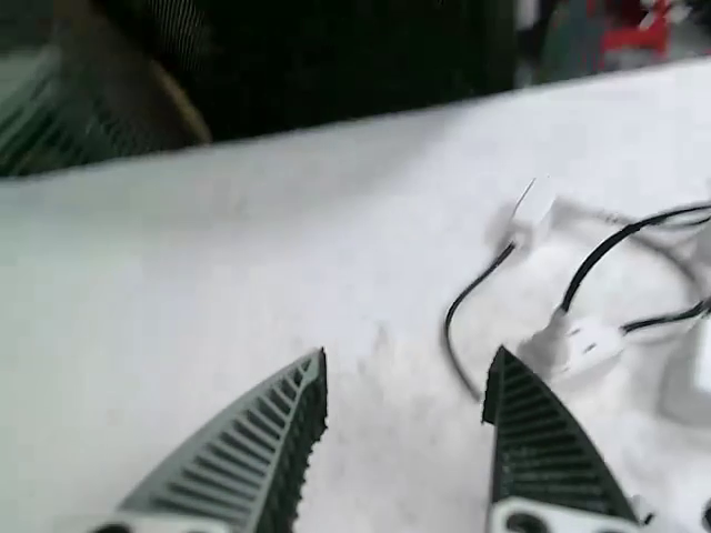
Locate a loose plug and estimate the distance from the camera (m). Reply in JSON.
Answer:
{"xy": [532, 208], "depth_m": 0.350}

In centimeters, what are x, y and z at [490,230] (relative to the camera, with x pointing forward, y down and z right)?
(37.9, -2.8, 10.2)

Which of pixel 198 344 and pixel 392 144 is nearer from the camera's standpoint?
pixel 198 344

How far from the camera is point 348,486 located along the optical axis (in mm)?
259

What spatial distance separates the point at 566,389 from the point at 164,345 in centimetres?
26.0

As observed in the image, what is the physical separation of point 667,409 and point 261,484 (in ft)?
0.792

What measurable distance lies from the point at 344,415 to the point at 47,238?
0.364 meters

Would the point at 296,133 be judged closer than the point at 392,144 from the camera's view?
No

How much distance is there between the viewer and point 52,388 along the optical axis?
0.344 meters

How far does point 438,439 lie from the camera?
0.883ft

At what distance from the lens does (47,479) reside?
294 mm

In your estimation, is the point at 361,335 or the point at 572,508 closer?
the point at 572,508

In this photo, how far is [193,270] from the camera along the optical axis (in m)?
0.407

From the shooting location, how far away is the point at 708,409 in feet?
0.771

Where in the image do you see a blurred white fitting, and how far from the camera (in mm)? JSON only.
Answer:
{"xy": [584, 345], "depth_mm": 275}

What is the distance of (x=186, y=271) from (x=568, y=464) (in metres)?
0.365

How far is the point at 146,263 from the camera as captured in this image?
425 mm

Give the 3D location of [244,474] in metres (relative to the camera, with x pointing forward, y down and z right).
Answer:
(0.088, 0.036, -0.019)

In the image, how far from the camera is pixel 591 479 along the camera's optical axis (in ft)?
0.276
